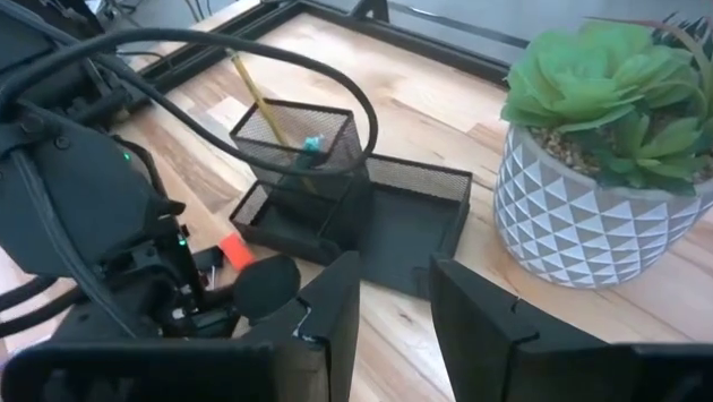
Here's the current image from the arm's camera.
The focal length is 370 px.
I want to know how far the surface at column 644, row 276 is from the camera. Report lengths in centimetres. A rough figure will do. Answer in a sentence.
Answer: From the lens, the surface at column 644, row 276 is about 28 cm away.
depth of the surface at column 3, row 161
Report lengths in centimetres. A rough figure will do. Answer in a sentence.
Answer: Seen from the camera, the surface at column 3, row 161 lies at a depth of 16 cm.
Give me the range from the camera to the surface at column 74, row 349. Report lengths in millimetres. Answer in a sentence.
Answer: From where the picture was taken, the surface at column 74, row 349 is about 35 mm away.
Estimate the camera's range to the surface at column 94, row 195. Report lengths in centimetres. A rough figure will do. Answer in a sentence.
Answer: From where the picture was taken, the surface at column 94, row 195 is about 17 cm away.
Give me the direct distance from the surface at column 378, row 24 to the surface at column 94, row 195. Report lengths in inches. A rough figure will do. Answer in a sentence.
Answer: Going straight from the surface at column 378, row 24 to the surface at column 94, row 195 covers 20 in.
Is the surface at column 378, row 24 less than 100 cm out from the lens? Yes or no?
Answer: yes
